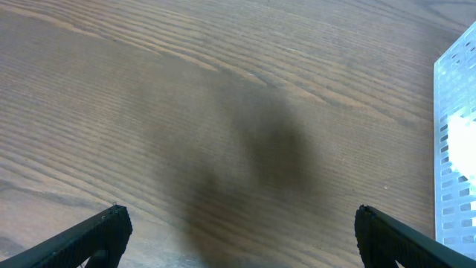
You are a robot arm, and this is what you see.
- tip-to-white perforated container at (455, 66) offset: Right by 0.25 meters / up by 0.02 meters / forward by 0.21 meters
